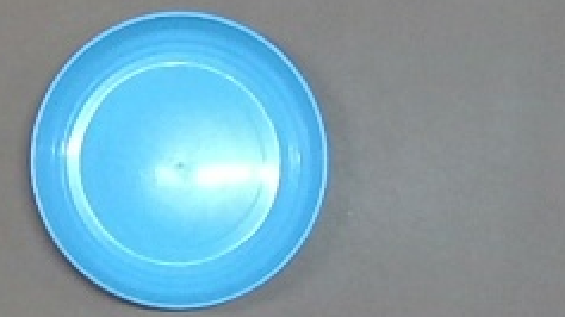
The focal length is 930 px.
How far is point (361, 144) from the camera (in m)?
0.638
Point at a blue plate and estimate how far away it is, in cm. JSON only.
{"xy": [177, 129], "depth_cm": 63.4}
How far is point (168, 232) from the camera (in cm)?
63.6
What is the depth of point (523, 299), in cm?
63.8
